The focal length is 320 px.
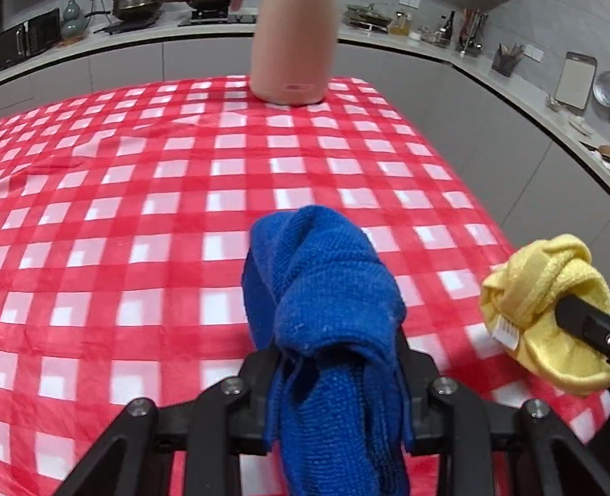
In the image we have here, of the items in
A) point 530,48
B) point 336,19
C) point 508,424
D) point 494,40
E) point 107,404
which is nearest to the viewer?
point 508,424

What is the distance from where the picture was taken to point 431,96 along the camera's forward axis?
1751 millimetres

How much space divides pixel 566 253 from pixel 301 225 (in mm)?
130

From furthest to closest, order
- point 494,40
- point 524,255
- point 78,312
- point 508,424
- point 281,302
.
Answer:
point 494,40 → point 78,312 → point 524,255 → point 281,302 → point 508,424

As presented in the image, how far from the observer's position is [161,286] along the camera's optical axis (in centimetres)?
21.3

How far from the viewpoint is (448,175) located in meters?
0.370

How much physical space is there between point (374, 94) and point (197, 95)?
0.323 m

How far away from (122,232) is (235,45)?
147.5 cm

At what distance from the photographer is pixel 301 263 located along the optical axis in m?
0.110

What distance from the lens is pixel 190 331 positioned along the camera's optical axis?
194 millimetres

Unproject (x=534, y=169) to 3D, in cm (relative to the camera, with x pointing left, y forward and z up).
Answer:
(-104.0, 113.3, 36.5)

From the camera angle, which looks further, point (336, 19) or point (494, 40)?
point (494, 40)

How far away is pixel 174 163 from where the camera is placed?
0.317 metres

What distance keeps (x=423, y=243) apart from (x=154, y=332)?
0.766 feet

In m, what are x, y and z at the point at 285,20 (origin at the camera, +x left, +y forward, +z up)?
(0.035, 0.349, 0.308)

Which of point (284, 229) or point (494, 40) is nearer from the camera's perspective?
point (284, 229)

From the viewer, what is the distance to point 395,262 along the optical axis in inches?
10.02

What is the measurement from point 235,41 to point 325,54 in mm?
1225

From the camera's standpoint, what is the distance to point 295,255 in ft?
0.382

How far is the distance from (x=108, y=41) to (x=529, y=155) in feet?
7.082

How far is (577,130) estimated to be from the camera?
3.586 ft

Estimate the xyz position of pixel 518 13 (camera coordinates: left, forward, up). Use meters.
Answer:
(-1.454, 1.370, 1.681)
